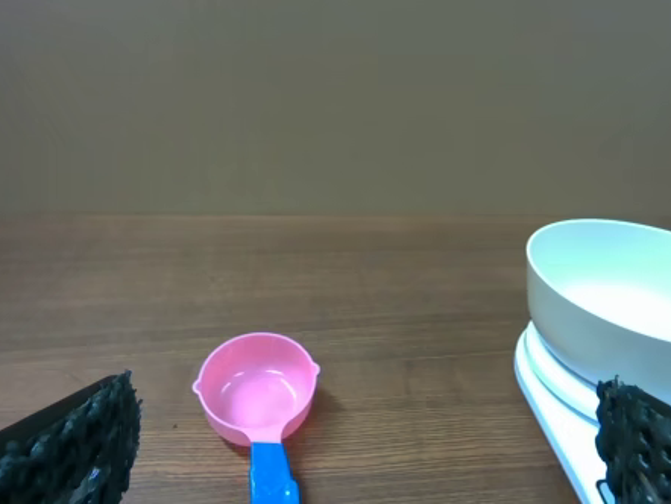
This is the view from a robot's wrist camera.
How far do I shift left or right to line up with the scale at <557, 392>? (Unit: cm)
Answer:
11.8 to the right
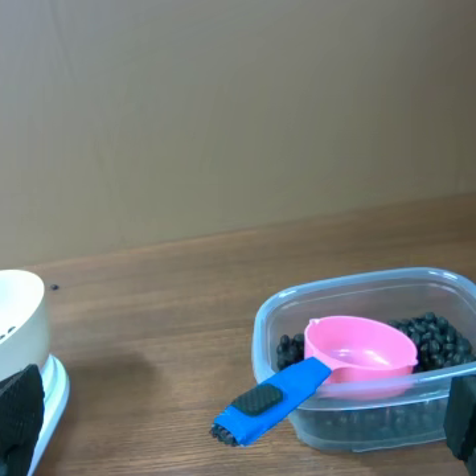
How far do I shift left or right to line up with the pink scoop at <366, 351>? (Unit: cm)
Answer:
8.0 to the right
